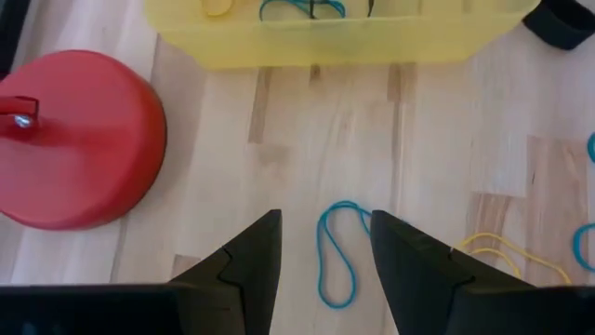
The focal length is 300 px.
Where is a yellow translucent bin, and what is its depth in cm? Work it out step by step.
Pixel: (416, 31)
Edge pixels: (161, 34), (500, 34)
Apparent span = 500 - 161 = 339 px
Real span ≈ 22.9 cm
Depth = focal length × real span / apparent span = 300 × 22.9 / 339 = 20.3 cm
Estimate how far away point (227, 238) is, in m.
0.23
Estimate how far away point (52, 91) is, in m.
0.23
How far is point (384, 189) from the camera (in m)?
0.23
